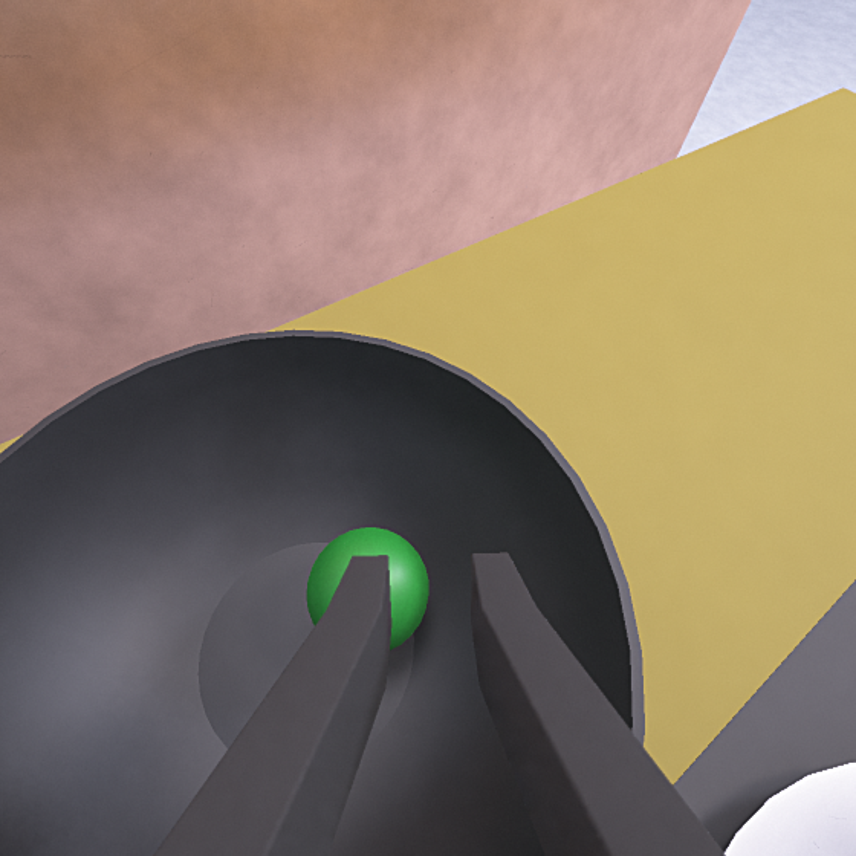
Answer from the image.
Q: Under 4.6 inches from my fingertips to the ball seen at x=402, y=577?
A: Yep.
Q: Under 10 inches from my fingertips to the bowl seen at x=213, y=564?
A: Yep.
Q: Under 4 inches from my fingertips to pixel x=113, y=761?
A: Nope.
